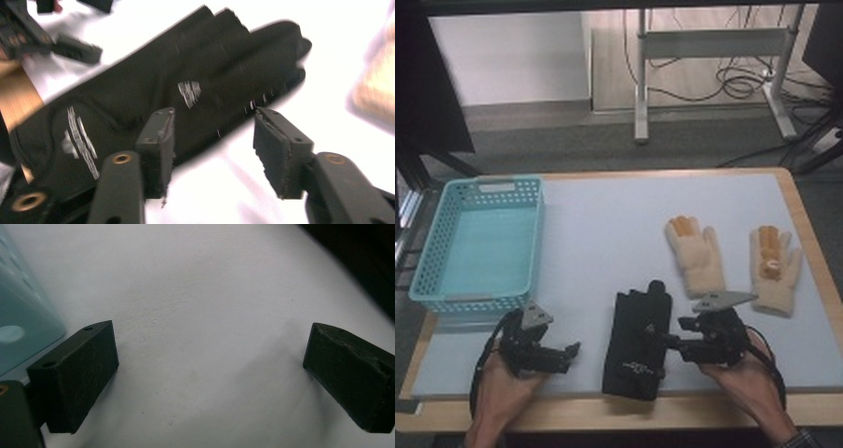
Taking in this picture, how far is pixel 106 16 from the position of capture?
261 millimetres

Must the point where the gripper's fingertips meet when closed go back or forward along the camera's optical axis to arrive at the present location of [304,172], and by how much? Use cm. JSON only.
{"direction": "back", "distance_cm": 4.3}

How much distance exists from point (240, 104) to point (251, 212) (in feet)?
0.24

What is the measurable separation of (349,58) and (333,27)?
0.04 meters

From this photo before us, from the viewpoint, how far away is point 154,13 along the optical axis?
0.811ft

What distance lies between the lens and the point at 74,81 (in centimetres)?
21.2

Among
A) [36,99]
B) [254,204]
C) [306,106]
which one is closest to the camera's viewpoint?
[254,204]

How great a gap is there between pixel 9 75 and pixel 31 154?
0.465 ft

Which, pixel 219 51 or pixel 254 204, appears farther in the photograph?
pixel 219 51

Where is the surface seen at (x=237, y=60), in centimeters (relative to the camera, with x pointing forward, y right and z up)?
(17.2, 3.4, 4.4)

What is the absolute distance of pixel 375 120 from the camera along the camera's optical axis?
0.14 metres

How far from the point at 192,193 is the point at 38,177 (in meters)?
0.12

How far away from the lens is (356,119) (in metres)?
0.14

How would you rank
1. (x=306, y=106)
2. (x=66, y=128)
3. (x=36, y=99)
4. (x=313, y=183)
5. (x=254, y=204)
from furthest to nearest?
(x=36, y=99) → (x=66, y=128) → (x=306, y=106) → (x=254, y=204) → (x=313, y=183)

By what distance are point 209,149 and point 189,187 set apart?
29 millimetres

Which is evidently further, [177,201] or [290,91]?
[290,91]

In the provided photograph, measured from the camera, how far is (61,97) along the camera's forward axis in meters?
0.20

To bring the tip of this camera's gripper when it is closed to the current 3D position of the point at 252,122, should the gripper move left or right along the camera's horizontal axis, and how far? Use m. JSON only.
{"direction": "right", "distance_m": 0.032}

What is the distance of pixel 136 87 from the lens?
187 millimetres

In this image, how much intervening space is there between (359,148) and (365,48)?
0.299 ft

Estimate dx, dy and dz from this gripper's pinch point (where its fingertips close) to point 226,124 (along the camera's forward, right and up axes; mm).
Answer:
(40, 14, -1)

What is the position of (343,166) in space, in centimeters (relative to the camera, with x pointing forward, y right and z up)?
(6.1, 4.5, -1.6)

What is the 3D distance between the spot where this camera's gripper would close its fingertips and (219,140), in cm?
4.1

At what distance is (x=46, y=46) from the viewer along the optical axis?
0.18 metres

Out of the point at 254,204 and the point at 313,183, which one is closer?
the point at 313,183

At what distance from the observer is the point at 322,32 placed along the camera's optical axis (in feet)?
0.60

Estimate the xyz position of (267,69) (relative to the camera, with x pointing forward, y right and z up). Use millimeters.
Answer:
(160, 56, 34)
